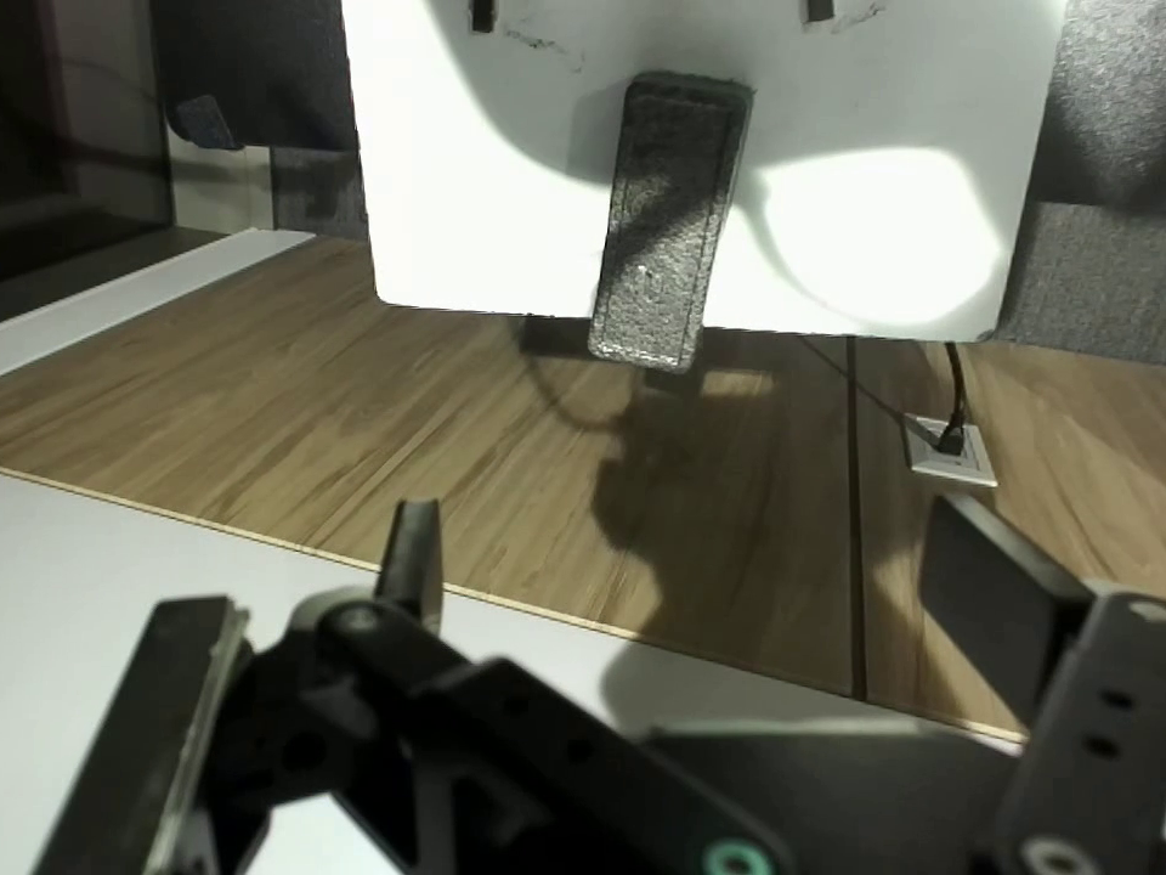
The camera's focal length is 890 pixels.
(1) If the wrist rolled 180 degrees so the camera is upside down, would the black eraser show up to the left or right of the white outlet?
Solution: Right
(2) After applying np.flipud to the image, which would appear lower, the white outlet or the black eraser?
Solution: The black eraser
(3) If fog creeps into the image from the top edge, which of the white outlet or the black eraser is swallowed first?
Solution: The black eraser
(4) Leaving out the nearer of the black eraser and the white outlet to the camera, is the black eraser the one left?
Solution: No
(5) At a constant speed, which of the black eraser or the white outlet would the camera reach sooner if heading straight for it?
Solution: The black eraser
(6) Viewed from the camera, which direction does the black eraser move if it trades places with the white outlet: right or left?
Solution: Right
